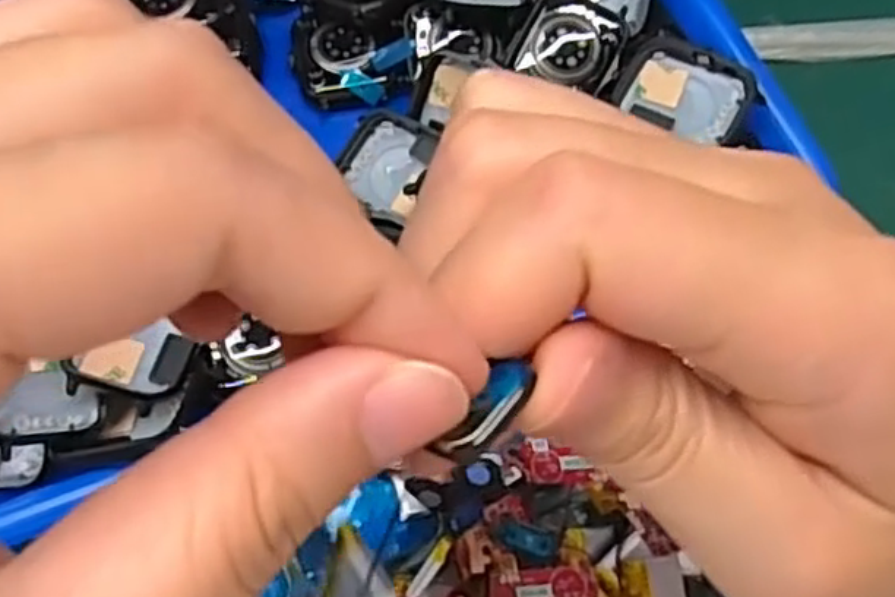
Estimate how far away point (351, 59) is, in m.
0.333
